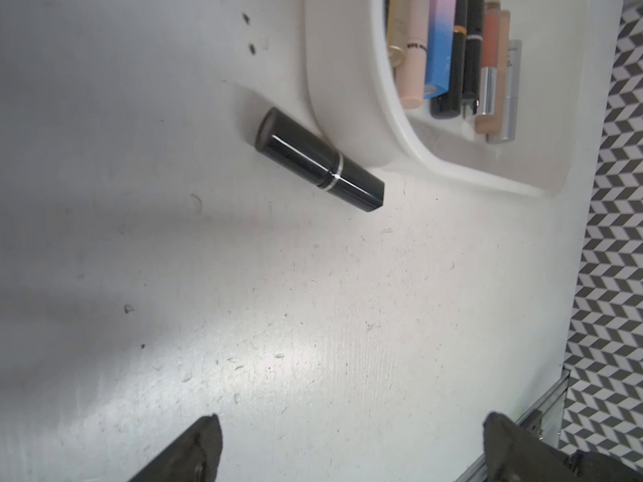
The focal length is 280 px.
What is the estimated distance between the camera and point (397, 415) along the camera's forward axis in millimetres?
237

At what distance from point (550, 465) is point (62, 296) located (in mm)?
165

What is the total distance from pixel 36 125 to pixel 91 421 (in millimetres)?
108

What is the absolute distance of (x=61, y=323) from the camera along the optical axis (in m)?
0.112

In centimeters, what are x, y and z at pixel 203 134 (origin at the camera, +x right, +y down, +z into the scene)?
(-5.3, -4.5, 13.7)

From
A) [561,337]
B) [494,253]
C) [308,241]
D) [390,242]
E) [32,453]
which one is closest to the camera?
[32,453]

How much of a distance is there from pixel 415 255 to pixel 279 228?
12.9 centimetres

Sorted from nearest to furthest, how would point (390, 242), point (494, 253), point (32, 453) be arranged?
point (32, 453) → point (390, 242) → point (494, 253)

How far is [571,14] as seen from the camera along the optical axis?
23.0 centimetres

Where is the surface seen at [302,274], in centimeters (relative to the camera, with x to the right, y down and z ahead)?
(-1.0, 2.0, 17.2)

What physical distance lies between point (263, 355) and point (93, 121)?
0.125m

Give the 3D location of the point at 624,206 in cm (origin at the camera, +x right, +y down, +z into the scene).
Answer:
(61.3, -6.7, 53.6)

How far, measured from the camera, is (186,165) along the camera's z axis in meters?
0.133

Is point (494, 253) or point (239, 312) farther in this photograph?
point (494, 253)

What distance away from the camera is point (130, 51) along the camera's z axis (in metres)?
0.121

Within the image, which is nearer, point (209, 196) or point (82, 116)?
point (82, 116)

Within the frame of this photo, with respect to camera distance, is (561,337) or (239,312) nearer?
(239,312)

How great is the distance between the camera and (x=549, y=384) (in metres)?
0.512

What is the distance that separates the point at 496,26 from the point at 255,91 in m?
0.218

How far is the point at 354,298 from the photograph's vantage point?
0.649 feet

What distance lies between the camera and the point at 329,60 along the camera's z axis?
0.136m

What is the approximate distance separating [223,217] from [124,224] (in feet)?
0.129

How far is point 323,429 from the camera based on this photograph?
0.190 meters
